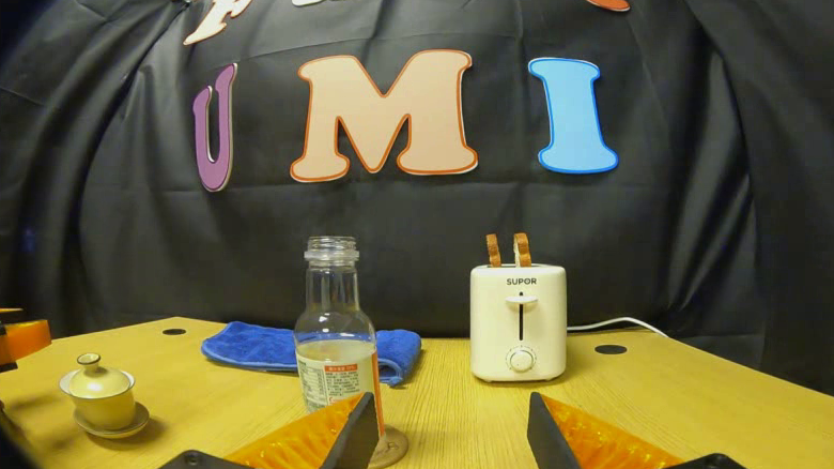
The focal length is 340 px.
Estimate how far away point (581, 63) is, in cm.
59.3
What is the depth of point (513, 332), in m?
0.393
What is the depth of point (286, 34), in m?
0.636
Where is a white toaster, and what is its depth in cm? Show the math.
Position in the image: (518, 298)
Edges: (470, 323), (566, 323)
Span in pixels = 566 - 470 = 96 px
True span ≈ 11.6 cm
Depth = focal length · true span / span in pixels = 340 · 11.6 / 96 = 41.1 cm
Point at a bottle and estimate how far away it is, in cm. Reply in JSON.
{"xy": [337, 337], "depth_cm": 20.2}
